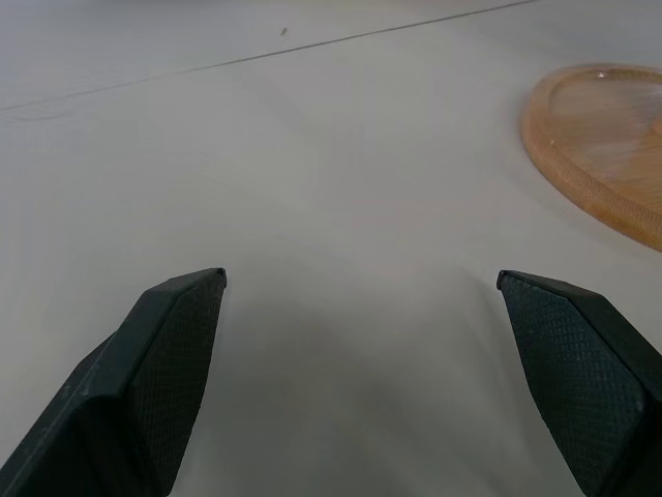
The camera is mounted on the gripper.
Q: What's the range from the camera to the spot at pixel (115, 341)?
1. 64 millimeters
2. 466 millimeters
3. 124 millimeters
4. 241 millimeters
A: 1
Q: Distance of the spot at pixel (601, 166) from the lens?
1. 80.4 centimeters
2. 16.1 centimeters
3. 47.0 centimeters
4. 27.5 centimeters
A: 2
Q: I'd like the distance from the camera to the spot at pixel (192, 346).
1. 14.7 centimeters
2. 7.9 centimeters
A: 2
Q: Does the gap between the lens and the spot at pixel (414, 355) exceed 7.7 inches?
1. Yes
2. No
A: 2
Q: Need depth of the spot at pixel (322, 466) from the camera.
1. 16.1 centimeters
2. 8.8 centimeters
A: 2
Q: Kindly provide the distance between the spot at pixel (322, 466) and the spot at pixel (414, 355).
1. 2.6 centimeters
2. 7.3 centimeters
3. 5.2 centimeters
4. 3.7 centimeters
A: 4
